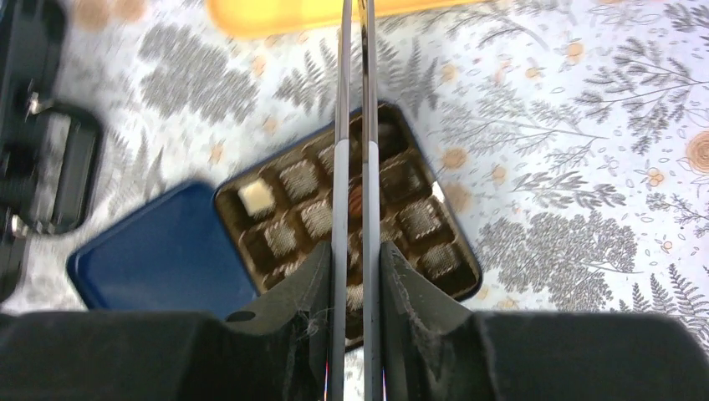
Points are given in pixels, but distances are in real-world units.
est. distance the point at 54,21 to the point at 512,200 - 471mm
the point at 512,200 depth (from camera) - 349mm
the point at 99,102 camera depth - 368mm
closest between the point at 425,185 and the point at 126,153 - the point at 425,185
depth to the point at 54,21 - 343mm
